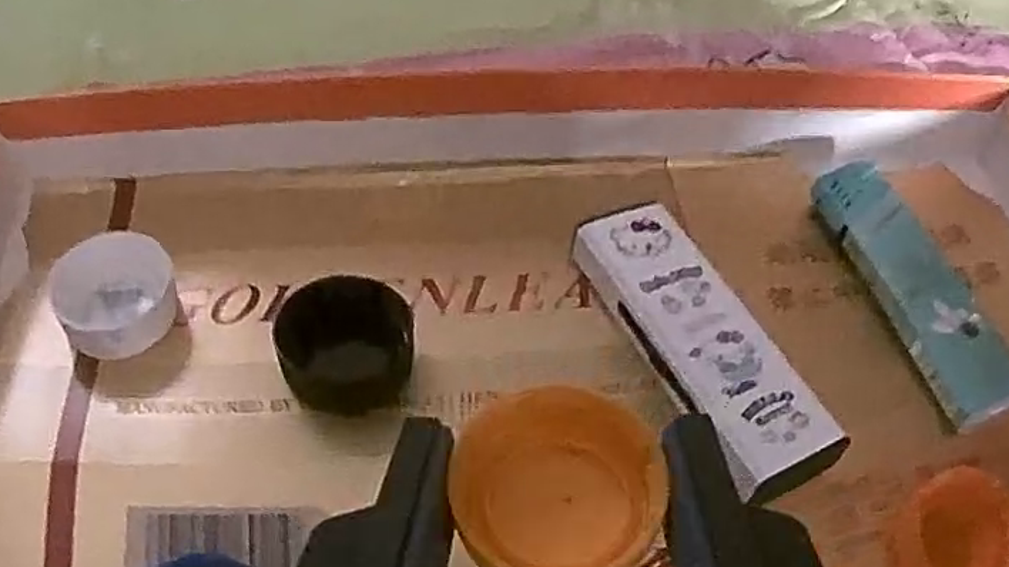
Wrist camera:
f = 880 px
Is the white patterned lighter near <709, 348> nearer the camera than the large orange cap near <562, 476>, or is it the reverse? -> The large orange cap.
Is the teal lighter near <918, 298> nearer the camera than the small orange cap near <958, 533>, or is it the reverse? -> The small orange cap.
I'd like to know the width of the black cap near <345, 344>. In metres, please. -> ~0.030 m.
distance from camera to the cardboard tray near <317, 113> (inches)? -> ~8.2 in.
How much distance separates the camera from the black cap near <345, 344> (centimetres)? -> ~18.4 cm.
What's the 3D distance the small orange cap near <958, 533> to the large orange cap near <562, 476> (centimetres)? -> ~10.4 cm.
